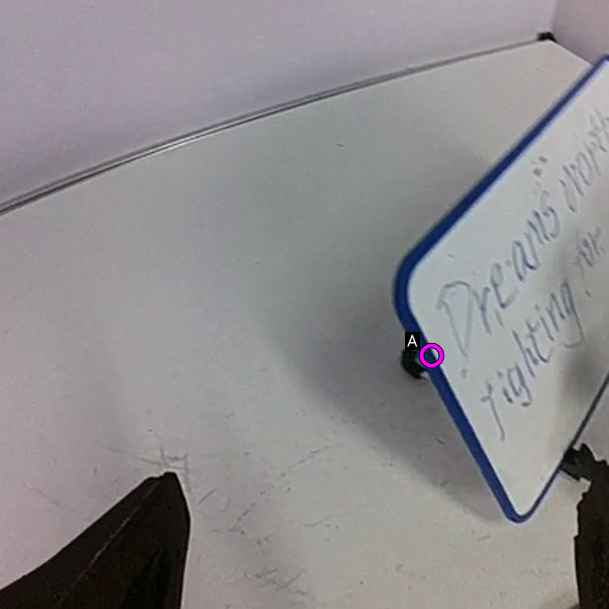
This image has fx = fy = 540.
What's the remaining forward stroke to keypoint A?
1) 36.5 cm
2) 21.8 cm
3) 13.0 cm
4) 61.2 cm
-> 3) 13.0 cm
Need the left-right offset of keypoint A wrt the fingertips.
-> 2.0 cm to the right
